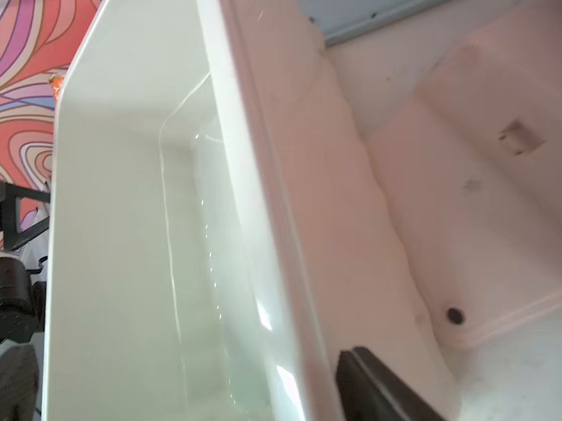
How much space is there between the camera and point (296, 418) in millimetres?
90

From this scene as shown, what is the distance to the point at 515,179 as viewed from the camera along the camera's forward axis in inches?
7.62

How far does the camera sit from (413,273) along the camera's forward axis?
22.5 centimetres

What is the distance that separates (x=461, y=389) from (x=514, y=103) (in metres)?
0.139

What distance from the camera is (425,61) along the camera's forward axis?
0.246 m

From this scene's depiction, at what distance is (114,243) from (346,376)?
224mm

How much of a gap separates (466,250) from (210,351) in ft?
0.647

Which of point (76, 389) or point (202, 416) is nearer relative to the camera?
point (76, 389)

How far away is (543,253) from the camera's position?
0.630ft

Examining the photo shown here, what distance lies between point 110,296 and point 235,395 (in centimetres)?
12.6

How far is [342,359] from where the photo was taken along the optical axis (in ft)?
0.330

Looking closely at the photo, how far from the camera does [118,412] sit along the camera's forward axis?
0.737ft

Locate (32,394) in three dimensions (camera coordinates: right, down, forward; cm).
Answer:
(-6.7, 4.7, 8.4)

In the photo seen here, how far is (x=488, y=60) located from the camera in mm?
195

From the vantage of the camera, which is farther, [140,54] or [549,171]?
[140,54]

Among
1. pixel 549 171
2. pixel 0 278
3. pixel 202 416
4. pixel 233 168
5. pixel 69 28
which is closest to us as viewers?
pixel 233 168

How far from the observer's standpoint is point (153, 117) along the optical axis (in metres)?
0.309

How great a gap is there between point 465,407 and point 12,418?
21.6cm

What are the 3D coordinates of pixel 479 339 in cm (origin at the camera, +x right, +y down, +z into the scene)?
(9.4, 5.8, 20.9)

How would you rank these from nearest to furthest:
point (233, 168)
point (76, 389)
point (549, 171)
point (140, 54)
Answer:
point (233, 168), point (549, 171), point (76, 389), point (140, 54)

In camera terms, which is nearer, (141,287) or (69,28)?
(141,287)

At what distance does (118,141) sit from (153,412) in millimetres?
212

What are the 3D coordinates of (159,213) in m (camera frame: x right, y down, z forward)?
(-0.114, 0.003, 0.301)
